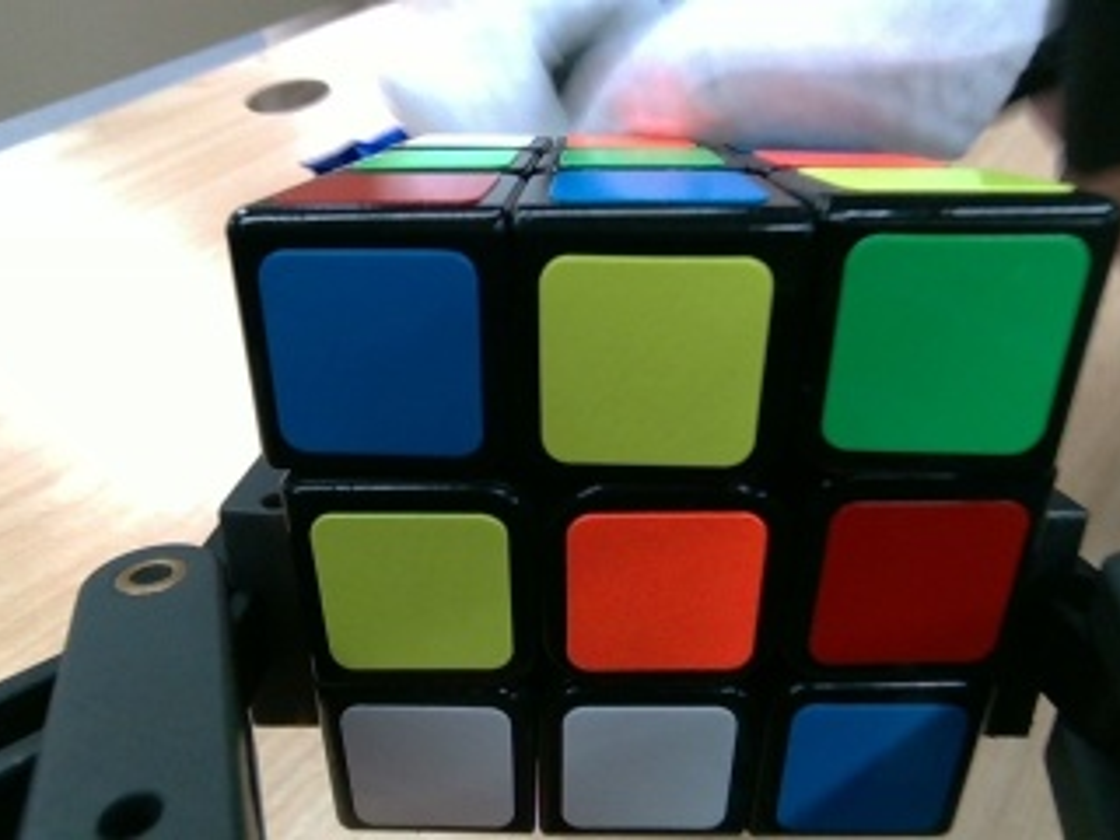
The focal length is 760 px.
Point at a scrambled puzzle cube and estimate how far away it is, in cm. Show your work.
Pixel: (659, 509)
Edge pixels: (282, 478), (1048, 497)
Size in pixels = sqrt((1048 - 282)^2 + (497 - 478)^2) = 766 px
True size ≈ 6.5 cm
Distance from the camera = focal length * true size / size in pixels = 760 * 6.5 / 766 = 6.4 cm
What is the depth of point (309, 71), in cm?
46.7
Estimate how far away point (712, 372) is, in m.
0.060
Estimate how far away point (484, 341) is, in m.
0.060
